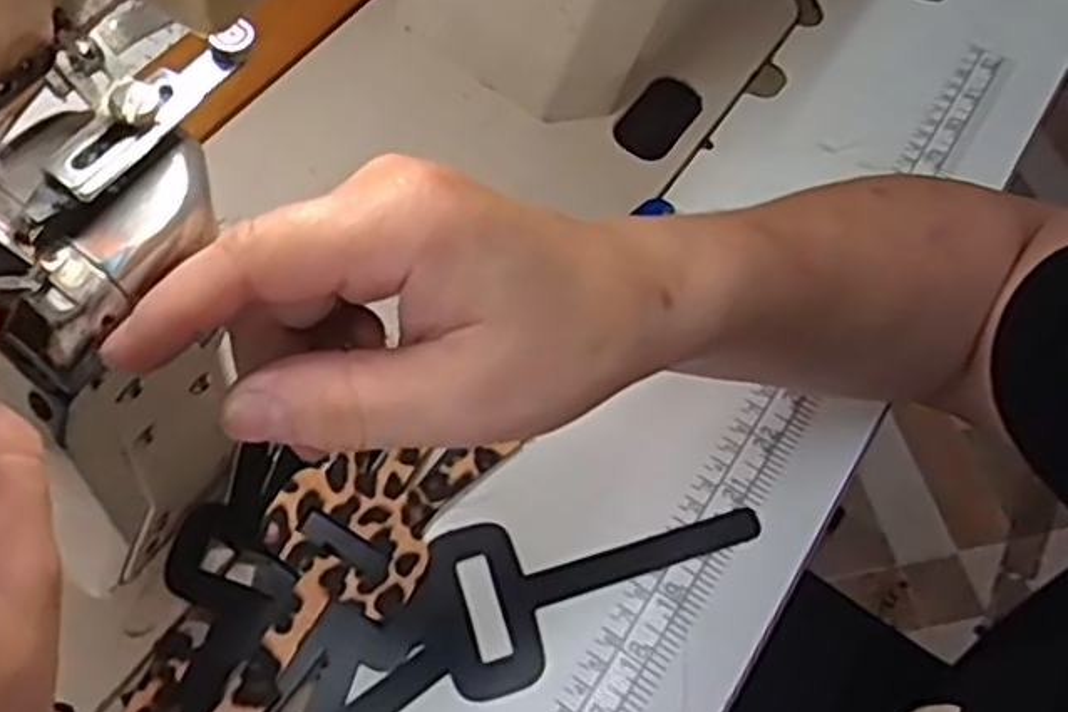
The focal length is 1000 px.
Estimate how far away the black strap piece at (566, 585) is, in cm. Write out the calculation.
Edge pixels: (430, 552), (759, 533)
Actual span ≈ 12.1 cm
Apparent span = √((759 - 430)² + (552 - 533)²) = 330 px
Distance = focal length · actual span / apparent span = 1000 · 12.1 / 330 = 36.7 cm
